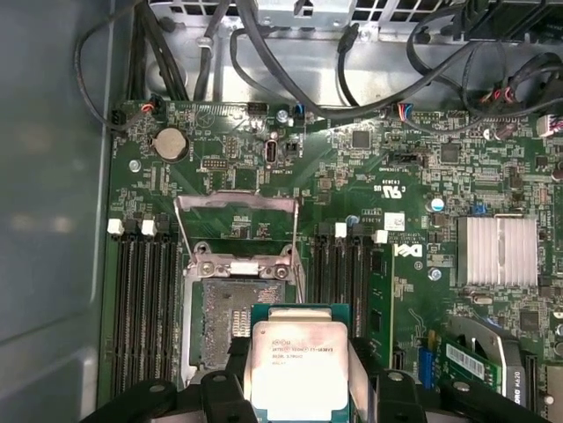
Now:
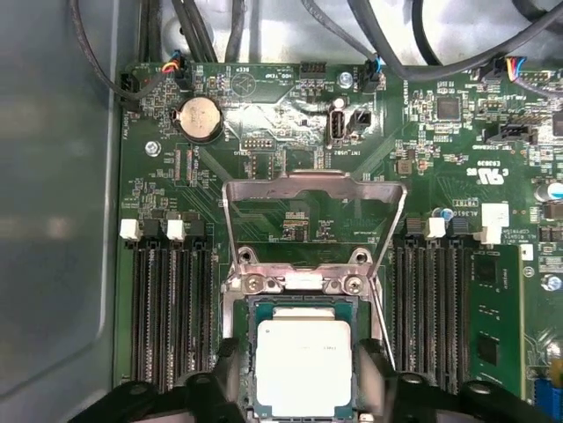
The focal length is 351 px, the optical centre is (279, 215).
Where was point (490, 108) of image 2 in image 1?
[393, 140]
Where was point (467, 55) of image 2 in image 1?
[383, 96]
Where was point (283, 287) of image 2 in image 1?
[229, 272]
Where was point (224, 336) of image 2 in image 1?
[185, 308]
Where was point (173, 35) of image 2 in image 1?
[154, 76]
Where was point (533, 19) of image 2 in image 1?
[424, 74]
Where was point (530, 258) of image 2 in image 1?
[420, 255]
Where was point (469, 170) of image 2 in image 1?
[375, 187]
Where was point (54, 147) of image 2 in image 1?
[61, 168]
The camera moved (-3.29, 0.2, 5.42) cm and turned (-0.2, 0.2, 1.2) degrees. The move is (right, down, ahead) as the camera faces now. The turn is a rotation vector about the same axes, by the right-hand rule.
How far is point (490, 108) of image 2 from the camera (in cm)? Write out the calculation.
In image 1: (393, 140)
Lens distortion: small
Without the rotation = (393, 140) rotated by (0.2, -0.2, -1.2) degrees = (390, 136)
Disparity in x = 390 - 490 = -100 px
Pixels from centre = 390 - 279 = 111 px
Depth = (focal length * move right - pixels from centre * move ahead) / disparity = (351 * (-3.29) - 111 * 5.42) / (-100) = (-1154.79 - 601.62) / (-100) = -1756.41 / (-100) = 17.6 cm
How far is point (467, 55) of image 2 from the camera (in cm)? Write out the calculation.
In image 1: (383, 96)
Lens distortion: small
Without the rotation = (383, 96) rotated by (0.2, -0.2, -1.2) degrees = (379, 93)
Disparity in x = 379 - 467 = -88 px
Pixels from centre = 379 - 279 = 100 px
Depth = (focal length * move right - pixels from centre * move ahead) / disparity = (351 * (-3.29) - 100 * 5.42) / (-88) = (-1154.79 - 542) / (-88) = -1696.79 / (-88) = 19.3 cm
